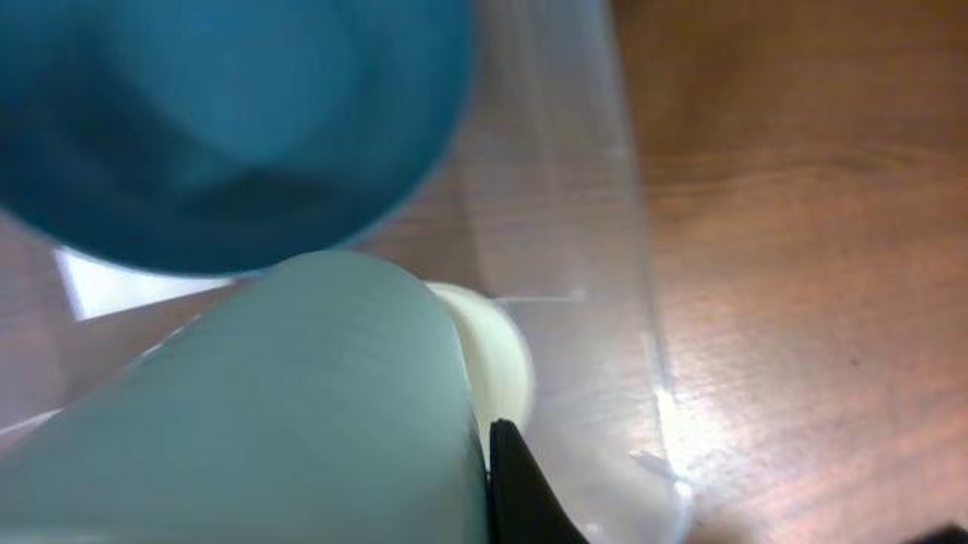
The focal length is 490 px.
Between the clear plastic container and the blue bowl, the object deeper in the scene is the clear plastic container.
